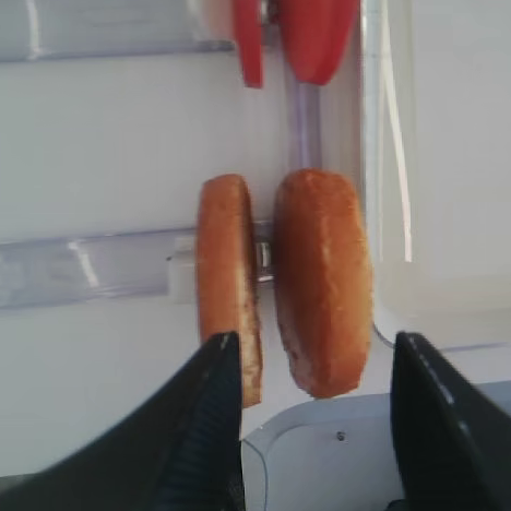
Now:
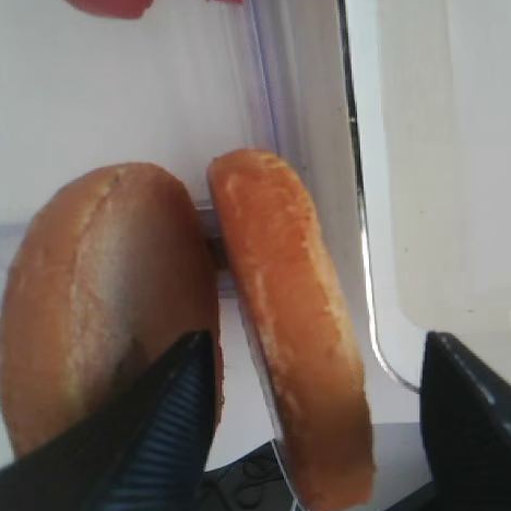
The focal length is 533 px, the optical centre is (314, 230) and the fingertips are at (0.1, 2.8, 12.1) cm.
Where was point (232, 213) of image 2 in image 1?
[309, 191]
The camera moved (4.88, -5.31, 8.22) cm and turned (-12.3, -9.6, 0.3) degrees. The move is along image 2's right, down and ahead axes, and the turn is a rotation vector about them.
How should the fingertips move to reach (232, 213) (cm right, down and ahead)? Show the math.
In image 1: (309, 191)
Lens distortion: small
With the camera's turn undone = (309, 191) rotated by (12.3, 9.6, -0.3) degrees = (400, 70)
Disparity in x = 400 − 232 = 168 px
Pixels from centre = 400 − 314 = 86 px
Depth = (focal length × move right − pixels from centre × move ahead) ÷ disparity = (533 × 4.88 − 86 × 8.22) ÷ 168 = (2601.04 − 706.92) ÷ 168 = 1894.12 ÷ 168 = 11.3 cm
Right of the camera = (x − centre x) × depth ÷ focal length = (232 − 314) × 11.3 ÷ 533 = -1.7 cm
Down from the camera = (y − centre y) × depth ÷ focal length = (213 − 230) × 11.3 ÷ 533 = -0.4 cm
From the fingertips = (right, down, depth) − fingertips = (-1.7, -0.4, 11.3) − (0.1, 2.8, 12.1) = (-1.8, -3.2, -0.8) cm
Would closing now pinch that exact spot? no
